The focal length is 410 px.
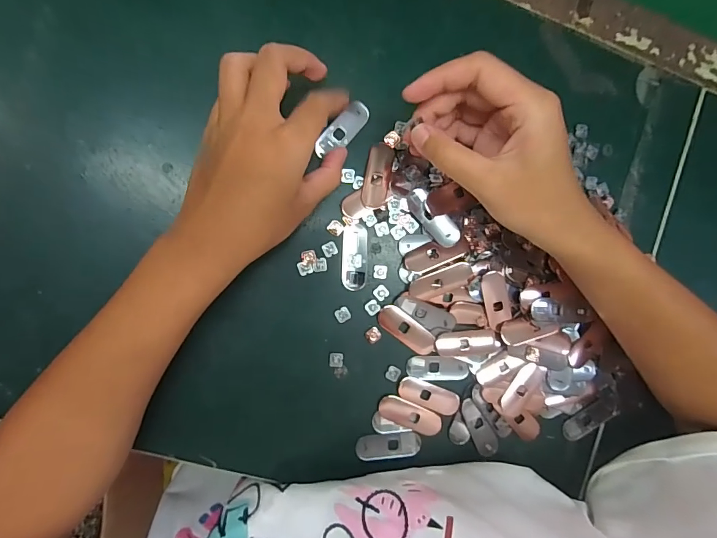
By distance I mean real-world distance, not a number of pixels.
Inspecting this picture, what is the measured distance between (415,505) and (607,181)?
11.14 inches

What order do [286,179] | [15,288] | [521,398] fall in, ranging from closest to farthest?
[286,179] → [15,288] → [521,398]

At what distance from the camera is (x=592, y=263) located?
0.817 ft

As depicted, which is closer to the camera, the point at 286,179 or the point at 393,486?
the point at 286,179

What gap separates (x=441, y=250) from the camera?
0.312m

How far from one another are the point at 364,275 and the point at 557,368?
16.7cm

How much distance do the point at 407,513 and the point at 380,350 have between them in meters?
0.105

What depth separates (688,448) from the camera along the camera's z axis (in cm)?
28.2

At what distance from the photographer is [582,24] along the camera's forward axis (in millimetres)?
324

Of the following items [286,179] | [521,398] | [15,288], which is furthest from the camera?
[521,398]

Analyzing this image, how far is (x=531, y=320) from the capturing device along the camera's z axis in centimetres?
31.9

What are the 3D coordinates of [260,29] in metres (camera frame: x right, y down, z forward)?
(-0.071, -0.173, 0.291)

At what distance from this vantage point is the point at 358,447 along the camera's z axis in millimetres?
315

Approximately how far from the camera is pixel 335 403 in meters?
0.310

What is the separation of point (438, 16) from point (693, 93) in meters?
0.227

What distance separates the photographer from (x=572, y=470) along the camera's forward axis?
34.0 cm

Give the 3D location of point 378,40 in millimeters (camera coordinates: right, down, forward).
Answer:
(15, -171, 303)

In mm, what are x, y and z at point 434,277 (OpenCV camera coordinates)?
(58, 7, 312)

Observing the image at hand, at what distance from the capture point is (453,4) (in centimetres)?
30.4

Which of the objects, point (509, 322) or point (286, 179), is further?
point (509, 322)

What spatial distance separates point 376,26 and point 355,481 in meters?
0.325

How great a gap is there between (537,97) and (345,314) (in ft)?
0.609

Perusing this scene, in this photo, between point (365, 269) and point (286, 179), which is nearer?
point (286, 179)
